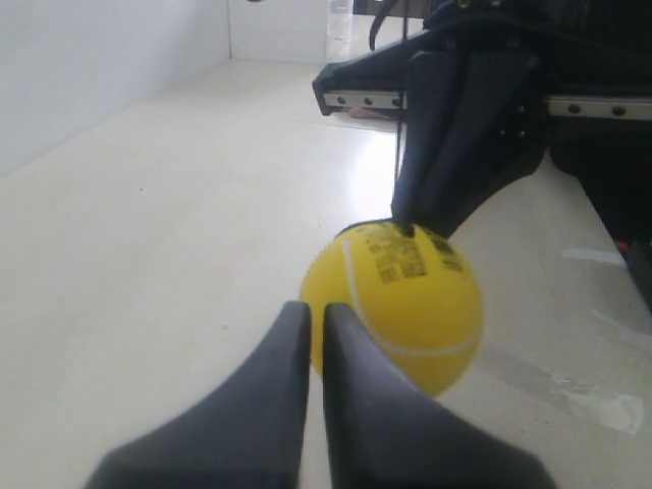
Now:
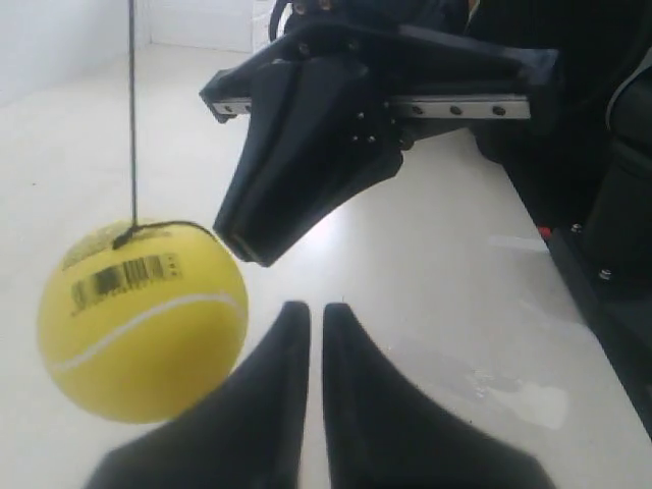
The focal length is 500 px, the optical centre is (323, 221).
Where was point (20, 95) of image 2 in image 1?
[123, 107]
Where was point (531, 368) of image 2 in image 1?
[607, 376]
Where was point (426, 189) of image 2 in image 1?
[499, 201]
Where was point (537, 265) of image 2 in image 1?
[614, 279]
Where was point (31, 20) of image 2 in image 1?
[133, 40]
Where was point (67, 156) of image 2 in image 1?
[167, 163]
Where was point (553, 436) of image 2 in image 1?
[629, 440]
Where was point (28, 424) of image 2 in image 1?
[156, 395]
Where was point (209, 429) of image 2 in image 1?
on the gripper
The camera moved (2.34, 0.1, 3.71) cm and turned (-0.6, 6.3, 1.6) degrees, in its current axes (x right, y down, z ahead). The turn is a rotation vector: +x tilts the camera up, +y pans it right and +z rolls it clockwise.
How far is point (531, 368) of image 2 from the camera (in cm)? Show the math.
Match in image 1: (607, 376)
Lens distortion: small
Corrected for the turn = (607, 376) rotated by (0.6, -6.3, -1.6) degrees = (541, 355)
Parallax in y = 355 - 368 = -13 px
Pixels from centre = 355 - 221 = 134 px
Depth = (focal length * move down - pixels from centre * move ahead) / parallax = (500 * 0.1 - 134 * 3.71) / (-13) = (50 - 497.14) / (-13) = -447.14 / (-13) = 34.4 cm
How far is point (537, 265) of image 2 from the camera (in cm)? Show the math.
Match in image 1: (614, 279)
Lens distortion: small
Corrected for the turn = (614, 279) rotated by (0.6, -6.3, -1.6) degrees = (546, 264)
Parallax in x = 546 - 537 = 9 px, too small to triangulate
Depth: about 46.5 cm
